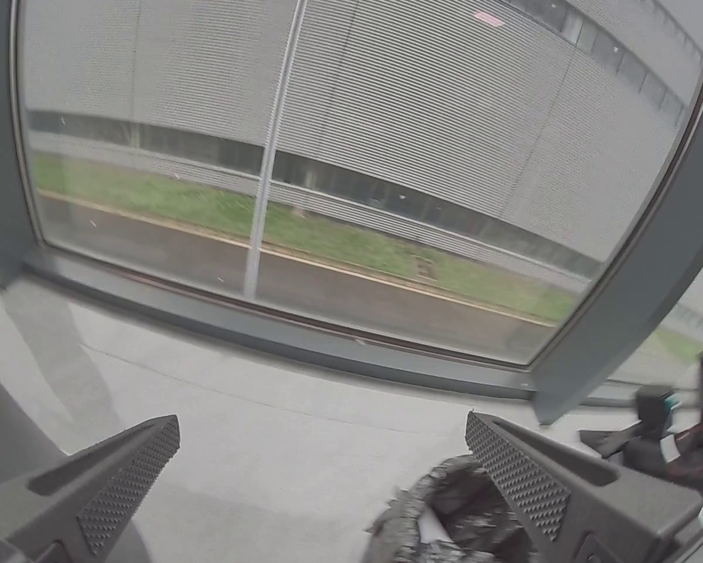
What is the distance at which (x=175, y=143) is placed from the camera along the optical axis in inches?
17.45

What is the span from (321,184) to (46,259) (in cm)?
72.5

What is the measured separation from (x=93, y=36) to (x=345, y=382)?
0.834m

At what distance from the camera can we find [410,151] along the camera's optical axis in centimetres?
46.6

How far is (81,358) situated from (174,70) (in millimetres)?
572

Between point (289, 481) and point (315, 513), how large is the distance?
0.228 ft

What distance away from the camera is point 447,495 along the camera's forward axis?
34.1cm

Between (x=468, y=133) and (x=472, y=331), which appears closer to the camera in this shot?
(x=468, y=133)

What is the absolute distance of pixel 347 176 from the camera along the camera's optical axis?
1.612 ft

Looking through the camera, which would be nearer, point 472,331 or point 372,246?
point 372,246

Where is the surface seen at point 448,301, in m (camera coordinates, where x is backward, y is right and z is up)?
(-0.652, 0.210, -0.043)

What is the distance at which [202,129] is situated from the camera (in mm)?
433

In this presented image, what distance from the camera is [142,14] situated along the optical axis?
1.002 feet

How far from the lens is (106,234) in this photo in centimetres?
54.6

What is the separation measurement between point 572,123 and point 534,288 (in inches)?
13.88

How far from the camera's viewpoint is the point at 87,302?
1.823 feet

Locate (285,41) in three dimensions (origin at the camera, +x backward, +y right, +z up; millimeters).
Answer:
(-360, -89, 347)

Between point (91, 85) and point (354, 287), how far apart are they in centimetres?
64.1

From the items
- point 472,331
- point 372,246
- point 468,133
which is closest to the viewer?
point 468,133

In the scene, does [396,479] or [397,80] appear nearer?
[397,80]

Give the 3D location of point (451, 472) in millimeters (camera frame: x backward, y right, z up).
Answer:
(-316, 119, -220)

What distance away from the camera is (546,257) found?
0.589 meters

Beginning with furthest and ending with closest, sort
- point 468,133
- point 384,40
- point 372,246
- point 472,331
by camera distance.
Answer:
point 472,331, point 372,246, point 468,133, point 384,40
